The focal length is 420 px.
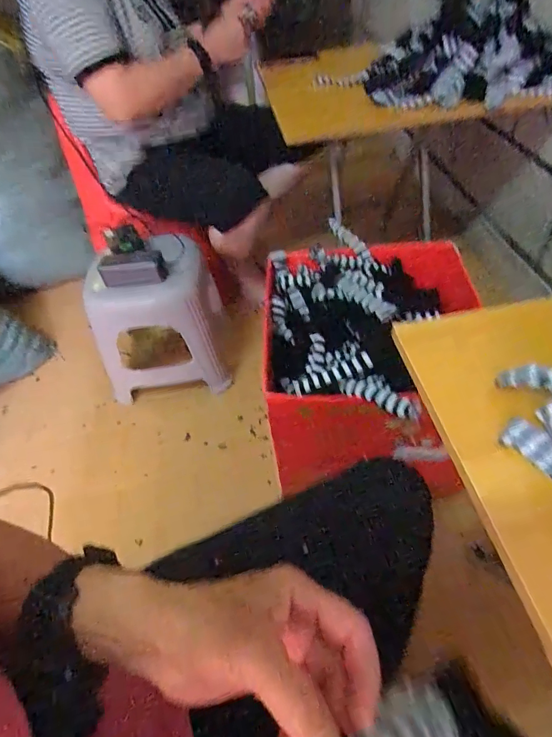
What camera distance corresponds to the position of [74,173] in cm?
124.1

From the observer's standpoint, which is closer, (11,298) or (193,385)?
(193,385)

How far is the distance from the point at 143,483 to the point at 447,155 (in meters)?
1.22

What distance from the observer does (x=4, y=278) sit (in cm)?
151.3

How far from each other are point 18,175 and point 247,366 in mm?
1010

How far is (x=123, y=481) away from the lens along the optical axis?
3.464 ft

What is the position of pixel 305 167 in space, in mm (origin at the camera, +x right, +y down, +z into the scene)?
(79, -541, 1118)

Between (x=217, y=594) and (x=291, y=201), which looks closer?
(x=217, y=594)

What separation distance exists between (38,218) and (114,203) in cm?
40.9

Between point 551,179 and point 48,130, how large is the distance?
4.529 feet

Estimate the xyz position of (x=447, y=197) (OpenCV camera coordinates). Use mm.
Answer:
(516, -515, 1247)

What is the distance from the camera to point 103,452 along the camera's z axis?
109.5 cm

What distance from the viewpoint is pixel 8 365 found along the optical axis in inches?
45.99

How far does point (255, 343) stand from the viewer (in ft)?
3.37

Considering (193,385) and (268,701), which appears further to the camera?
(193,385)

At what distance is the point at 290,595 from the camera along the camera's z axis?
0.23 metres

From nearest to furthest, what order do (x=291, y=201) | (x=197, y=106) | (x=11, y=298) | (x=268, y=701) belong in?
(x=268, y=701), (x=197, y=106), (x=291, y=201), (x=11, y=298)

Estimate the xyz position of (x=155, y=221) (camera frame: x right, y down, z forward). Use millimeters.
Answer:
(-342, -418, 1181)

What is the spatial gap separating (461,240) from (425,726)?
130.5cm

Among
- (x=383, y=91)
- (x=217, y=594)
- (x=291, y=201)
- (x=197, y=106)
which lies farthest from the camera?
(x=291, y=201)

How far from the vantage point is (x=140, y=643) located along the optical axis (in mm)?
210

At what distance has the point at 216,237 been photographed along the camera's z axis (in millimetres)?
1019

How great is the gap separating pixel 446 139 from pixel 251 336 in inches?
30.78
